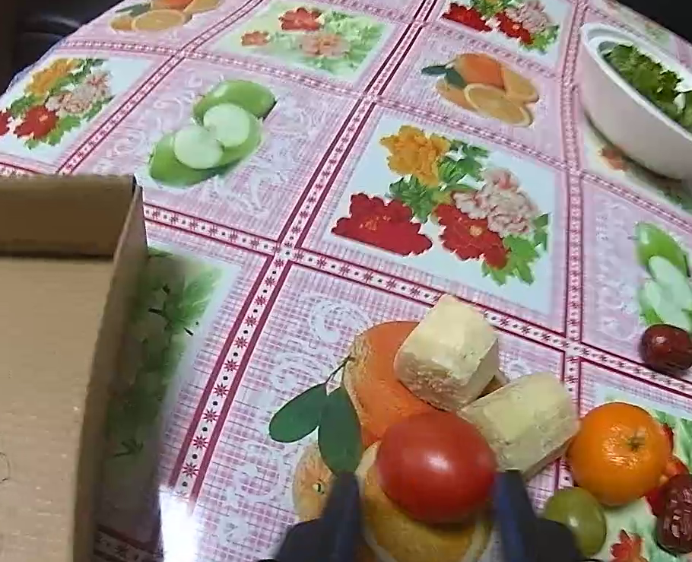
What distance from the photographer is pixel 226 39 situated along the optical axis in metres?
0.278

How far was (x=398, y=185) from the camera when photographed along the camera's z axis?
0.216m

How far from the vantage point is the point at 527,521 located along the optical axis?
0.085 meters

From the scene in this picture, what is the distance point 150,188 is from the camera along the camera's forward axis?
19.8 cm

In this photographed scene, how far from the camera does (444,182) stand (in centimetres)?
22.2

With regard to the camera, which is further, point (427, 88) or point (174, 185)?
point (427, 88)

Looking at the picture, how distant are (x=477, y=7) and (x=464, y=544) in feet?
1.257

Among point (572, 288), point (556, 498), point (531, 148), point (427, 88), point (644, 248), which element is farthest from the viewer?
point (427, 88)

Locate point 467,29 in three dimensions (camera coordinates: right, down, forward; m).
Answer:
(0.085, -0.203, 0.326)

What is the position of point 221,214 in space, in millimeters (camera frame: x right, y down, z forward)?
(-53, -29, 194)

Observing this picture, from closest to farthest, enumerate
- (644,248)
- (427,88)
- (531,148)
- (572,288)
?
(572,288)
(644,248)
(531,148)
(427,88)

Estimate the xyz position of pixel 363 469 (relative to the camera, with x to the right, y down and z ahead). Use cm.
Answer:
(0.5, 5.8, 13.8)

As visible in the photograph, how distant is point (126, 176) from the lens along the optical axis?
14.6cm

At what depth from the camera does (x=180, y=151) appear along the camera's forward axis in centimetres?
21.3

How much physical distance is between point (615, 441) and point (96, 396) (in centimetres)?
15.5

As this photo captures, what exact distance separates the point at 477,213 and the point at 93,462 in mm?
185

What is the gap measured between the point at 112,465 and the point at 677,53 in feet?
1.797

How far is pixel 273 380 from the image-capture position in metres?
0.152

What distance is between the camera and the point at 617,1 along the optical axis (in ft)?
3.301

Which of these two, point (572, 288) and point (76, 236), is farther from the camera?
point (572, 288)

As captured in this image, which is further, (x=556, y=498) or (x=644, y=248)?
(x=644, y=248)

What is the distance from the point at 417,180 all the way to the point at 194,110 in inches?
4.90

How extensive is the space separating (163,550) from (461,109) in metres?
0.264
